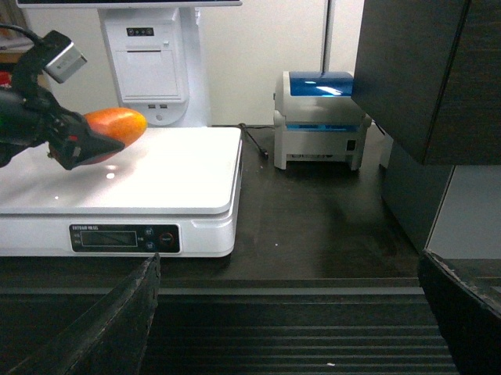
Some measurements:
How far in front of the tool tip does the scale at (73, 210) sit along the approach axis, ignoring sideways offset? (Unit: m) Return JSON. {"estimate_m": 0.226}
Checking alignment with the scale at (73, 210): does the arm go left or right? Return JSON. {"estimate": "left"}
